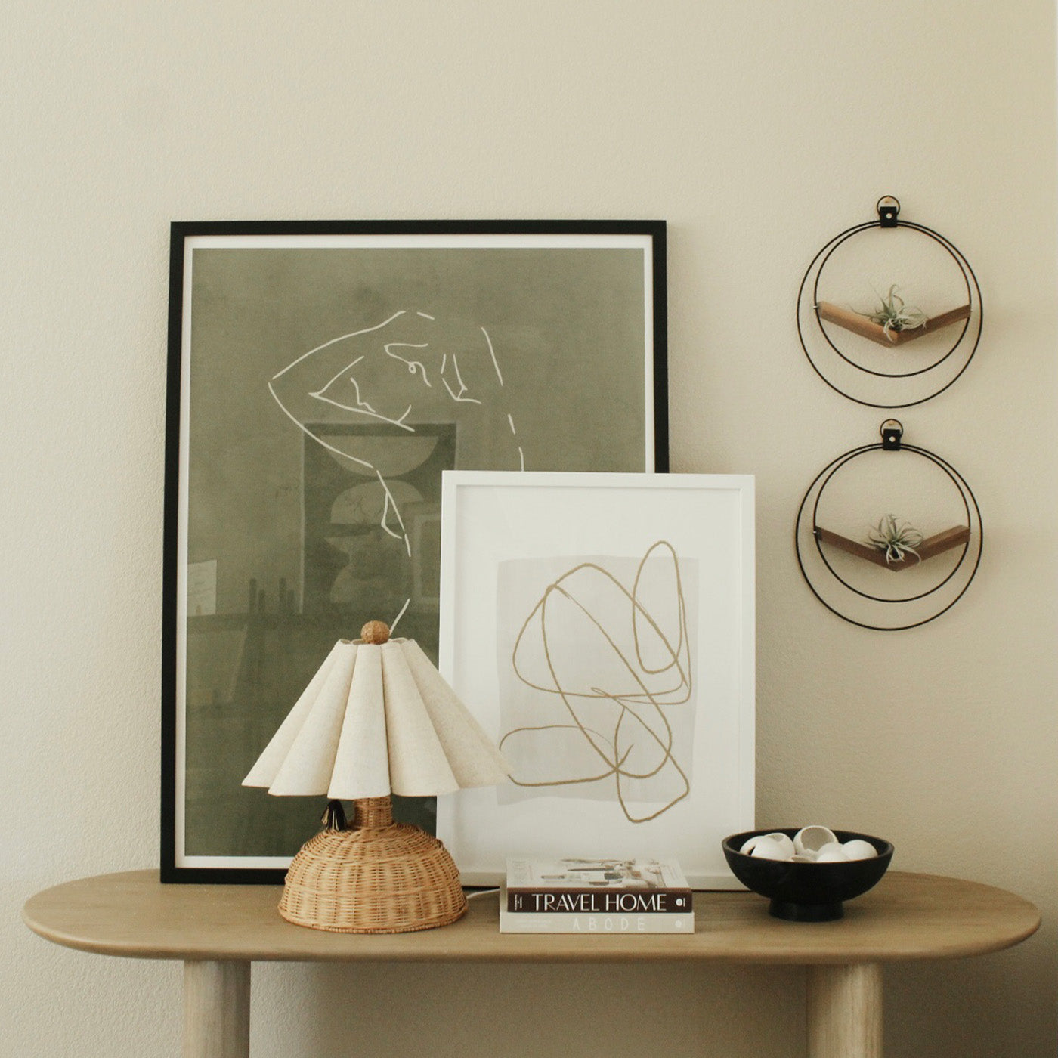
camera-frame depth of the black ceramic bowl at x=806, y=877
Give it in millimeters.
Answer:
approx. 2007 millimeters
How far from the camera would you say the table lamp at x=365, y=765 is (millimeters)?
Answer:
approx. 1955 millimeters
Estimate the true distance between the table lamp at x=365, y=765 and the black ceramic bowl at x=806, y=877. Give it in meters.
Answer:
approx. 0.627 meters
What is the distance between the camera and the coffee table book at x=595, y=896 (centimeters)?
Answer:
approx. 200.5 centimeters
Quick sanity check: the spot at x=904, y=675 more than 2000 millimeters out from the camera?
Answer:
yes
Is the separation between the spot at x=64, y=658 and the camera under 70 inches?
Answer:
no
